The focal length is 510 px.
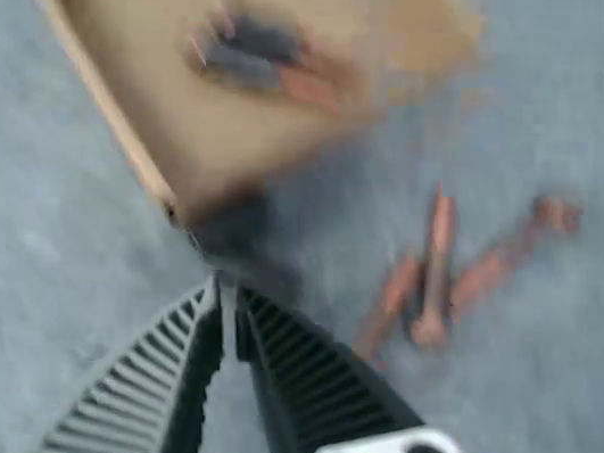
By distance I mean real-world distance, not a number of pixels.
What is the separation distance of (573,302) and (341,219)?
11.2 cm

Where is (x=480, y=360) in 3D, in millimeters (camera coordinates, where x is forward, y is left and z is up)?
(231, -79, -59)

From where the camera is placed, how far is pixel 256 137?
262mm

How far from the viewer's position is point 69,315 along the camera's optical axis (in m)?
0.223

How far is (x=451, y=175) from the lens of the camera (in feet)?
0.856

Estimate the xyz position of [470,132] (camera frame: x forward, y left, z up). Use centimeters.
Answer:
(27.0, -8.6, 4.8)

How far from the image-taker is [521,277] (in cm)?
24.4

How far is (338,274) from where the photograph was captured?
0.240 m

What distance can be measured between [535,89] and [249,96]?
0.506ft

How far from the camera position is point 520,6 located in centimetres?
30.8

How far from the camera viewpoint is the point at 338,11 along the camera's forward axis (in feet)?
0.969

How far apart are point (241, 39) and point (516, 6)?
0.535ft

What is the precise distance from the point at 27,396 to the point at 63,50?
0.178 m

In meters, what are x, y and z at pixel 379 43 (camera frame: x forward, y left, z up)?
(0.289, -0.042, 0.101)

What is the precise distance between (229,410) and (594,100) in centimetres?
25.0

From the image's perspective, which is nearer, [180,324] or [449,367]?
[180,324]

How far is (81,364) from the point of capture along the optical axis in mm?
217

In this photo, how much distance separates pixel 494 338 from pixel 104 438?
19.4cm

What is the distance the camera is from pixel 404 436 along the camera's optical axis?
0.079m
